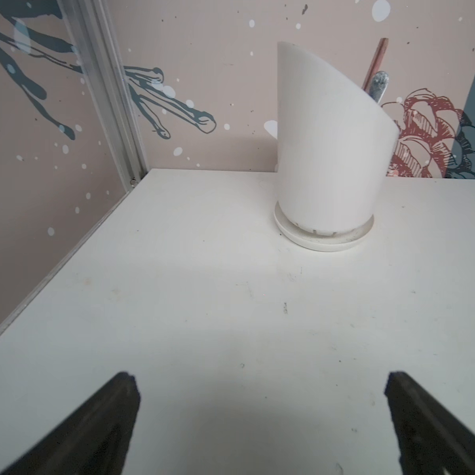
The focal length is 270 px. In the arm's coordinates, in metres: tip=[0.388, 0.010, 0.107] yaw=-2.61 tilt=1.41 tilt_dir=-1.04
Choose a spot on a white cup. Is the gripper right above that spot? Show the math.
White cup: at (338, 134)
Going straight down, the gripper lands at: (265, 471)
Offset right in the image ≈ 0.058 m
Offset up in the image ≈ 0.161 m
Image right, in the arm's axes = (cos(yaw), sin(yaw)) = (cos(-2.61), sin(-2.61)) = (-0.862, -0.507)
Image up, in the arm's axes = (-sin(yaw), cos(yaw)) = (0.507, -0.862)
Move = offset right × image right + offset up × image up = 0.058 × (-0.862, -0.507) + 0.161 × (0.507, -0.862) = (0.032, -0.168) m
Goal = tip + move = (0.388, 0.010) + (0.032, -0.168) = (0.420, -0.158) m
Distance to move = √(0.032² + (-0.168)²) = 0.171 m
Lined up (within 0.02 m)? 0.171 ≥ 0.02, so no
